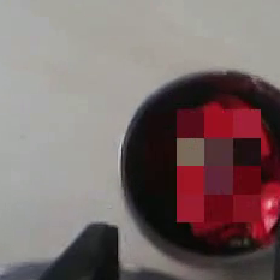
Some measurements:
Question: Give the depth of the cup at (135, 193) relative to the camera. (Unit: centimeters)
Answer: 20cm

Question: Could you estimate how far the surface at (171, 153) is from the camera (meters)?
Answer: 0.21m

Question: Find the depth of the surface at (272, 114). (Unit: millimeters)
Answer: 200mm

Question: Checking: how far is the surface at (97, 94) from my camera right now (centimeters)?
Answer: 27cm

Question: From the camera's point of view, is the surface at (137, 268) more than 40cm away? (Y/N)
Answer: N

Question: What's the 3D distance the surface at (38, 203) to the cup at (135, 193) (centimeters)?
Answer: 8cm

